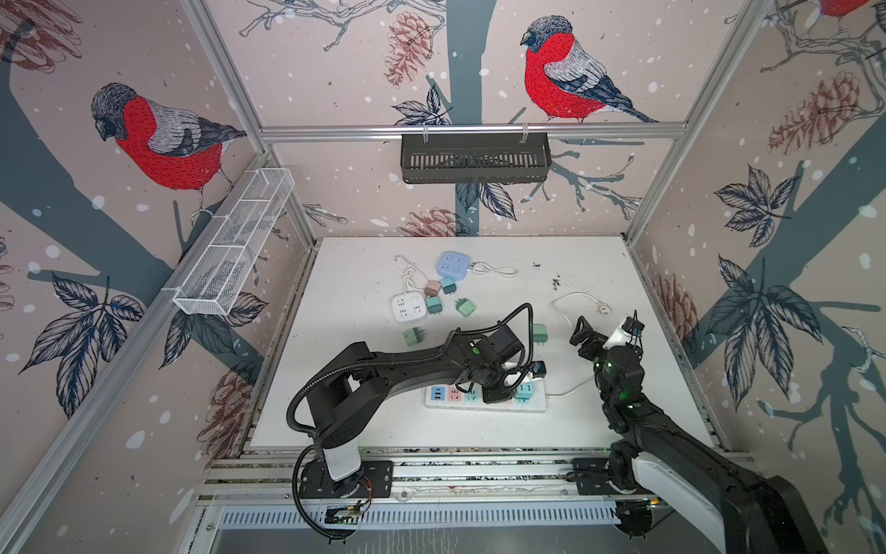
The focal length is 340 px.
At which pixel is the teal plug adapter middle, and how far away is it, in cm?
(434, 305), 102.4 cm
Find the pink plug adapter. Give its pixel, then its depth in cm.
(433, 286), 108.0 cm
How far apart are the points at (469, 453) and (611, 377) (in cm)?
38.6
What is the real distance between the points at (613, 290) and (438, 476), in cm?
75.4
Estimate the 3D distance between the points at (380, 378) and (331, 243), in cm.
88.2
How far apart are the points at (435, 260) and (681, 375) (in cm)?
79.2
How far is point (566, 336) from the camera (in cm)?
97.5
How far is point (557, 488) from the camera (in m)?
0.736
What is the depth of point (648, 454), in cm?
63.5
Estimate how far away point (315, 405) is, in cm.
47.0
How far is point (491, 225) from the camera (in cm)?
124.7
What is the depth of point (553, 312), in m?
1.006
